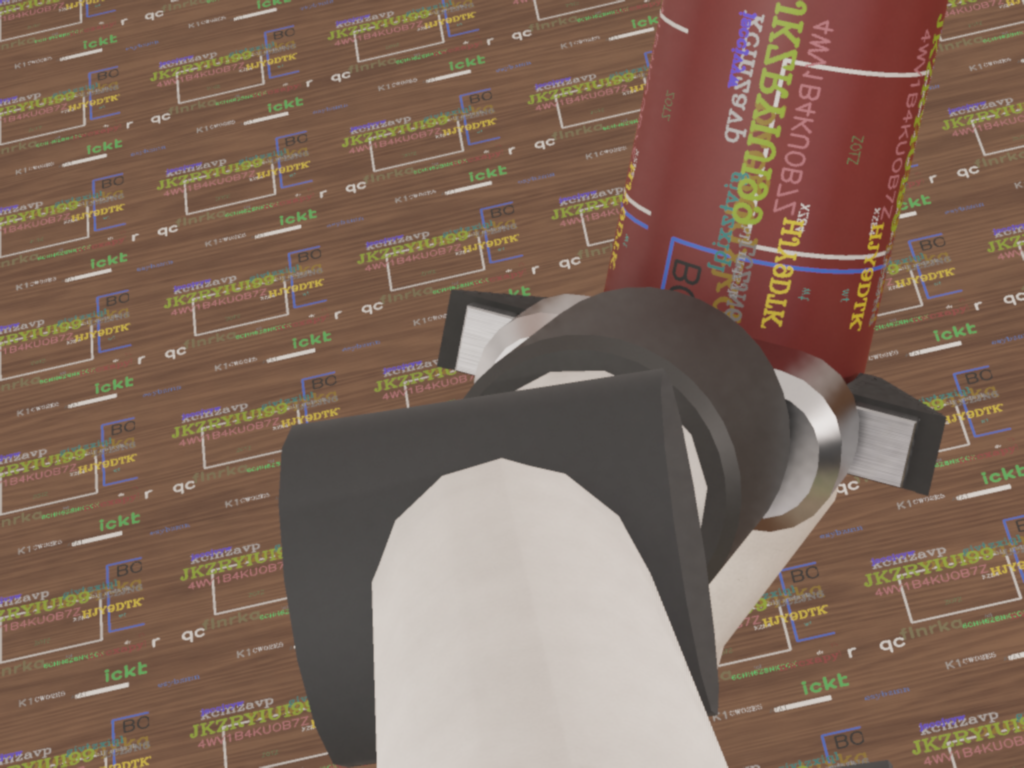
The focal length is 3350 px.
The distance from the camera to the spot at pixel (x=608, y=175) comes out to 3.01 meters.
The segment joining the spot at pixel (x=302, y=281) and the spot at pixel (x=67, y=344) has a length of 0.22 meters.
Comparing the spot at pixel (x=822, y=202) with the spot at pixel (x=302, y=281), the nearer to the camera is the spot at pixel (x=822, y=202).
